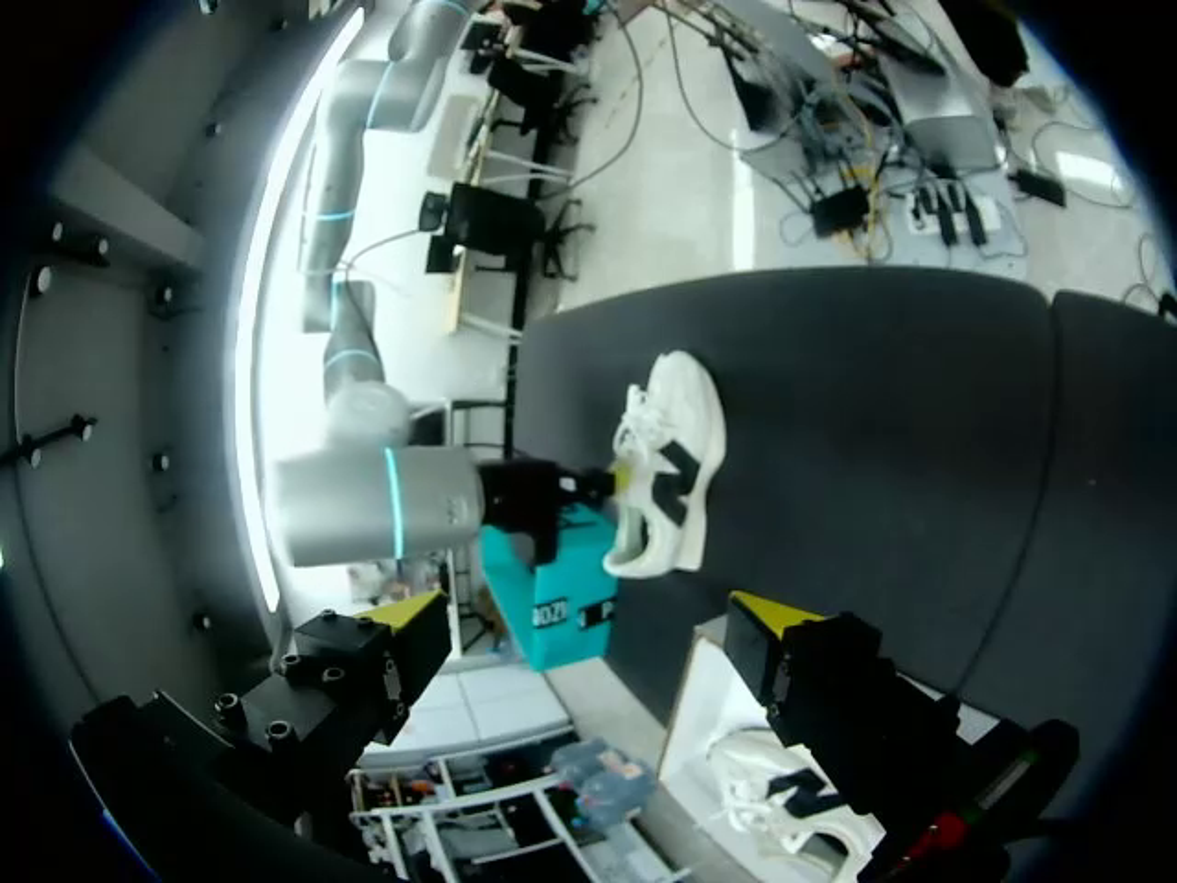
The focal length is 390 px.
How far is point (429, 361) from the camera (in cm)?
299.5
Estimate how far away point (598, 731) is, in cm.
234.0
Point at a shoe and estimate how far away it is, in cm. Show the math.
Pixel: (672, 433)
Edge pixels: (658, 575), (678, 351)
Span in pixels = √((678 - 658)² + (575 - 351)²) = 225 px
Physical span ≈ 27.6 cm
Distance from the camera = focal length · physical span / span in pixels = 390 · 27.6 / 225 = 47.8 cm
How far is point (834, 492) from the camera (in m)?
0.323
